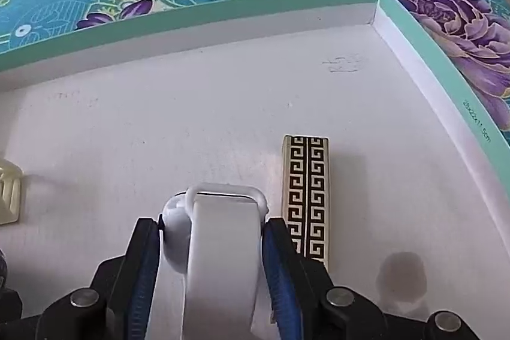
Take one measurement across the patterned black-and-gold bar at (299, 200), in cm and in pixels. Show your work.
True span: about 2.0 cm
Edges: (281, 200), (329, 200)
Apparent span = 329 - 281 = 48 px
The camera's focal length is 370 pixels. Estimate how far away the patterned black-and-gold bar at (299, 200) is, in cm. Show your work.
Distance = focal length * true span / apparent span = 370 * 2.0 / 48 = 15.4 cm
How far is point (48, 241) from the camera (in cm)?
15.7
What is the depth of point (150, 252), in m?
0.105
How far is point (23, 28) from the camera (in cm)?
26.8
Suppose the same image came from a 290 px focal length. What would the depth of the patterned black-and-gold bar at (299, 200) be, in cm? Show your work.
Distance = focal length * true span / apparent span = 290 * 2.0 / 48 = 12.1 cm
